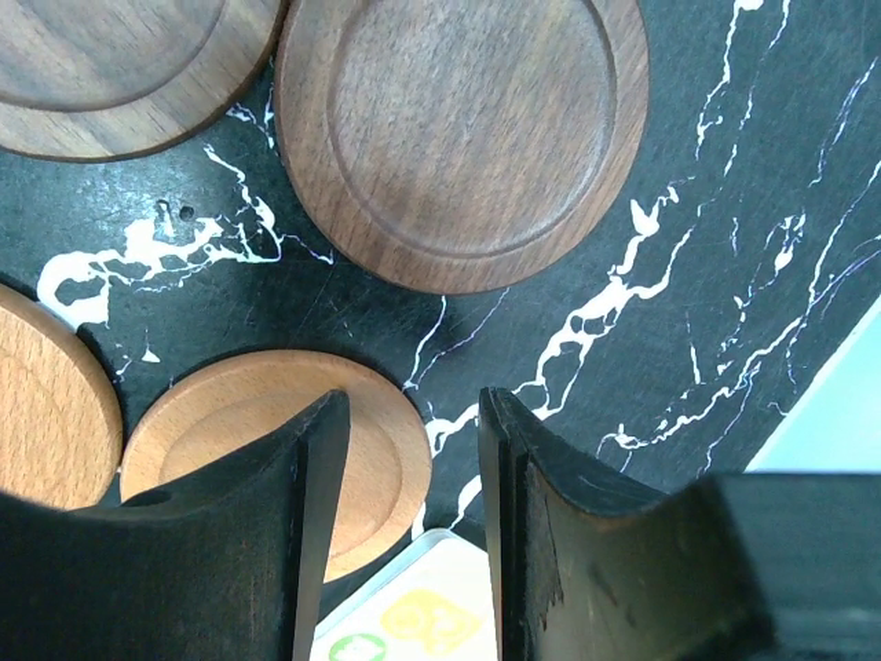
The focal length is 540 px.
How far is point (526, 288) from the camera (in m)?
0.16
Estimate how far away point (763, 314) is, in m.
0.19
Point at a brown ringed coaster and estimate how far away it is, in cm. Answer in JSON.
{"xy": [460, 137], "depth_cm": 12.7}
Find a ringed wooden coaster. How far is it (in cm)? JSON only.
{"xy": [227, 405], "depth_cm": 14.4}
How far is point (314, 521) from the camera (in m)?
0.11
